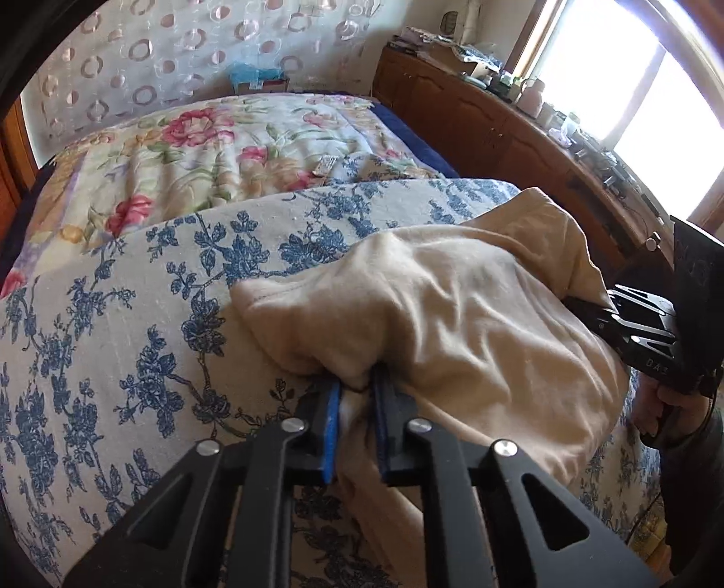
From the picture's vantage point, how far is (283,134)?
73.4 cm

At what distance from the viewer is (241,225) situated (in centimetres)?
16.5

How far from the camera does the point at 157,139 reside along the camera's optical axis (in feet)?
1.965

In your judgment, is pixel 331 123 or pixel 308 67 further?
pixel 308 67

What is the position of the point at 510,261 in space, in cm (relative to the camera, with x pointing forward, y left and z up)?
(15.7, -9.6, 2.4)

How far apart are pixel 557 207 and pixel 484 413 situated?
0.171 meters

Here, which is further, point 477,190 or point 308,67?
point 308,67

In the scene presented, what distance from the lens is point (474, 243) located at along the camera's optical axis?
157 millimetres

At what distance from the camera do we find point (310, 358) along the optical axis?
118 millimetres

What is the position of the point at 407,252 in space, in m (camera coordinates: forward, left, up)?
(0.136, -0.024, 0.024)

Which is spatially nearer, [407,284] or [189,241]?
[407,284]

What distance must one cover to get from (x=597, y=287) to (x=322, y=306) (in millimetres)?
198

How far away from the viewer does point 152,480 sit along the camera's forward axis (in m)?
0.080

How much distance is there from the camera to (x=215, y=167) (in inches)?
22.30

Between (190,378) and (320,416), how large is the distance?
2.94 inches

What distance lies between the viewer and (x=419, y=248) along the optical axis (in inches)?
5.53

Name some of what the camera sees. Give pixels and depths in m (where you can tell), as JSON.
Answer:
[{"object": "garment", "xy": [453, 308], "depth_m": 0.120}, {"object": "blue-flowered cloth", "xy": [113, 326]}, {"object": "pink-flowered quilt", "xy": [195, 149], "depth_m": 0.595}]

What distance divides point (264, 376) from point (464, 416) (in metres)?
0.093
